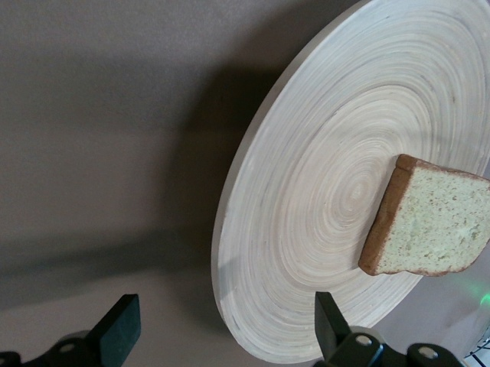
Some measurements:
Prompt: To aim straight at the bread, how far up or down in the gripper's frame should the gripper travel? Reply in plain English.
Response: The bread is 1.3 centimeters up.

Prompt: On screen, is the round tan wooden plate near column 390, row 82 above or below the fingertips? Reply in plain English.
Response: In the 2D image, the round tan wooden plate near column 390, row 82 is above the fingertips.

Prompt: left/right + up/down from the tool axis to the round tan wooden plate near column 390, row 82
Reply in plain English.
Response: Slide 11.2 centimeters right and 13.2 centimeters up.

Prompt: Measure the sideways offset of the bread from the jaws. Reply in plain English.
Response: Looks like 18.7 centimeters right.

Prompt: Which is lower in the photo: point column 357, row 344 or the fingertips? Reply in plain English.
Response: Point column 357, row 344 is lower in the photo.

